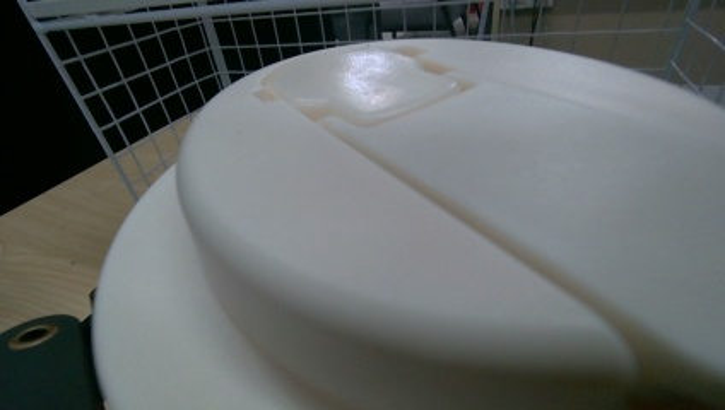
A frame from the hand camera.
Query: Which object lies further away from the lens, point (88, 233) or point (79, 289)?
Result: point (88, 233)
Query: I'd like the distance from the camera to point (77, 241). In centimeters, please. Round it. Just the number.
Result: 39
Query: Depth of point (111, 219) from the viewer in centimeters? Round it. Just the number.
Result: 41
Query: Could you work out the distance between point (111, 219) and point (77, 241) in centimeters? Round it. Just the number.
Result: 4
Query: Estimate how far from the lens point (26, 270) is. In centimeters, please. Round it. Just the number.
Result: 36
